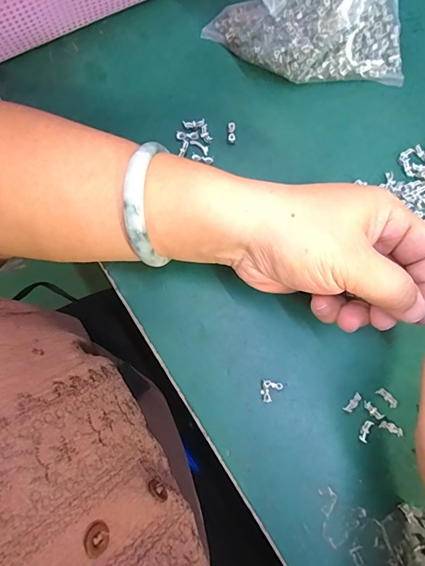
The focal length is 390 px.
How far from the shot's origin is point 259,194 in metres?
0.190

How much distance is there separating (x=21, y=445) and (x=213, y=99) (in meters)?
0.247

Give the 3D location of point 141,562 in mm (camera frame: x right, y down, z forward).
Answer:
(-33, 130, 182)

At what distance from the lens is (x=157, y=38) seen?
11.62 inches

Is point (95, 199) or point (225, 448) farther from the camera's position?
point (225, 448)

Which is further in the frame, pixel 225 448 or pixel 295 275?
pixel 225 448

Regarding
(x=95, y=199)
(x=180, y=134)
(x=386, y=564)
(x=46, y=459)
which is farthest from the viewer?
(x=180, y=134)

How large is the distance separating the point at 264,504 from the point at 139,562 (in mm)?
81

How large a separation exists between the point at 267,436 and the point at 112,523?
0.100m

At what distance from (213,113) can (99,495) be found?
246 mm

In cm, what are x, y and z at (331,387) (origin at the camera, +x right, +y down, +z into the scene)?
(7.4, 6.5, 24.5)

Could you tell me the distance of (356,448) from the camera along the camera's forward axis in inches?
9.31

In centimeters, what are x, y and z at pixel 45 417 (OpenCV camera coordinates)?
(-7.3, 5.9, 17.2)

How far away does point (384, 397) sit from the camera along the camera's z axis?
242mm

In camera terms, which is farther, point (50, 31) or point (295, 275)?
point (50, 31)

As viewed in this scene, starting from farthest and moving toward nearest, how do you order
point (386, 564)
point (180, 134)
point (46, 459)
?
1. point (180, 134)
2. point (386, 564)
3. point (46, 459)

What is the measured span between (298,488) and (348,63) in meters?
0.287

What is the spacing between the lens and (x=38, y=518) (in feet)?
0.508

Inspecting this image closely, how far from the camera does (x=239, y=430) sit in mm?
239

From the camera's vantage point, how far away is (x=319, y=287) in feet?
0.617

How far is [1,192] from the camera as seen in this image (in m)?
0.204

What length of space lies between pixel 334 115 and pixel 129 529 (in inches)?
11.33

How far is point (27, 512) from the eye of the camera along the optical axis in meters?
0.152
